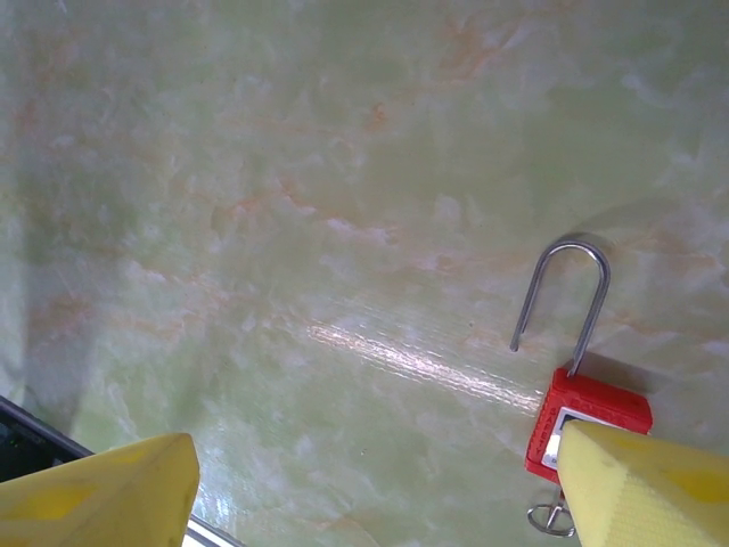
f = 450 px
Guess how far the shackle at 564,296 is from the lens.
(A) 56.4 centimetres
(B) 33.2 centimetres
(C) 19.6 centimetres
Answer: (C)
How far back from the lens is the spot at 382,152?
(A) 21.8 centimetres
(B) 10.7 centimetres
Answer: (A)
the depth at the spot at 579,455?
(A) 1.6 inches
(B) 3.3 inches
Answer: (B)
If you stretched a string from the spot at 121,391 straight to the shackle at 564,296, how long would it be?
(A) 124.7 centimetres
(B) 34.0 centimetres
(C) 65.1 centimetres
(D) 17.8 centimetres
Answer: (B)
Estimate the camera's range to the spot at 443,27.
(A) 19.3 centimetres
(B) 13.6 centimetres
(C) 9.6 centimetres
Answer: (A)
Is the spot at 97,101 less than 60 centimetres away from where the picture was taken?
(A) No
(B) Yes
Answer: (B)
